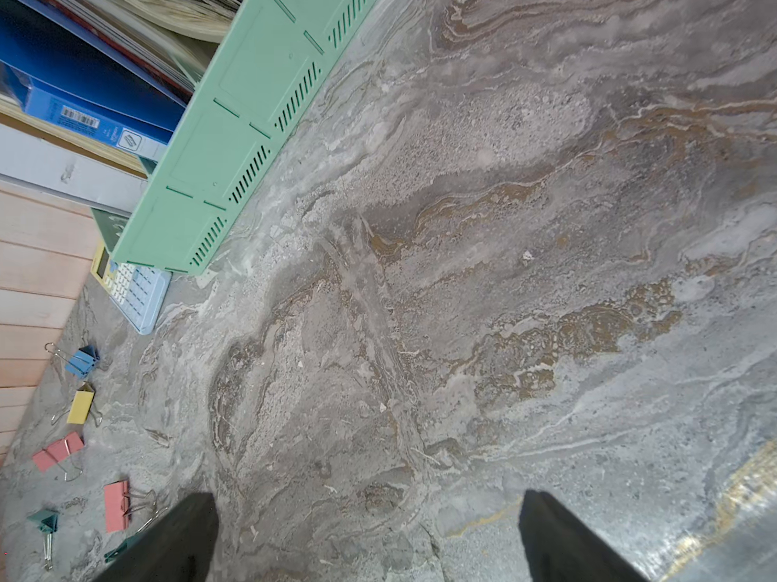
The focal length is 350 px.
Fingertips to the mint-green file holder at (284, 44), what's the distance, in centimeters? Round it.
roughly 31 cm
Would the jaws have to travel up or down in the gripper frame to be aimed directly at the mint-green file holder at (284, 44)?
up
